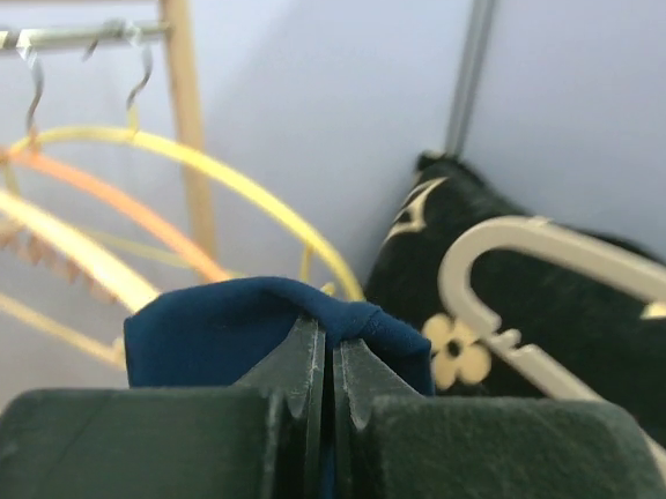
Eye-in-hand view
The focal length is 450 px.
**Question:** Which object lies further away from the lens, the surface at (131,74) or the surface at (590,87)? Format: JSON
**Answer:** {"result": "surface at (590,87)"}

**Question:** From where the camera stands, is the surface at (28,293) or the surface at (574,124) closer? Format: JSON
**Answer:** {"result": "surface at (28,293)"}

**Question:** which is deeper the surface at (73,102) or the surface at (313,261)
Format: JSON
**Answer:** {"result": "surface at (313,261)"}

